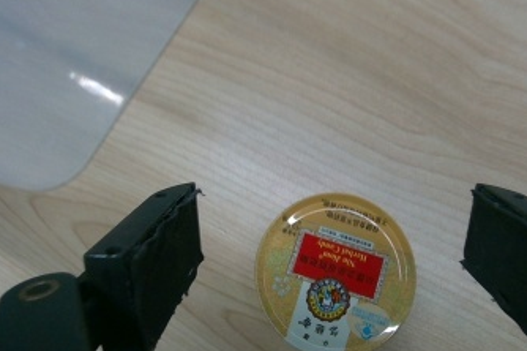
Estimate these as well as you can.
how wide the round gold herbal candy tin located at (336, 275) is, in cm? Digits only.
6.4

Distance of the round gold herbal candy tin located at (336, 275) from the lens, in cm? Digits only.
13.9

